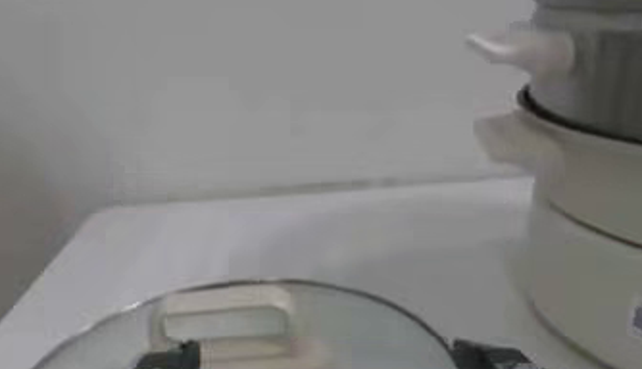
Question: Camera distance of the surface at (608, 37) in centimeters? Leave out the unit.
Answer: 32.6

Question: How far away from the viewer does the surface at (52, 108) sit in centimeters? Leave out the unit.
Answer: 68.7

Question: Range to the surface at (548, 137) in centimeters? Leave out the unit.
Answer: 37.8

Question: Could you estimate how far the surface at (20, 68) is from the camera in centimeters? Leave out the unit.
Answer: 67.2

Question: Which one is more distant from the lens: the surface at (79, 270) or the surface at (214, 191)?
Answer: surface at (214, 191)

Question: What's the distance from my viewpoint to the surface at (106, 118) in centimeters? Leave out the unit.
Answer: 69.2

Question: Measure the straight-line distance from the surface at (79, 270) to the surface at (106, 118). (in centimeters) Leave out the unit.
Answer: 19.6

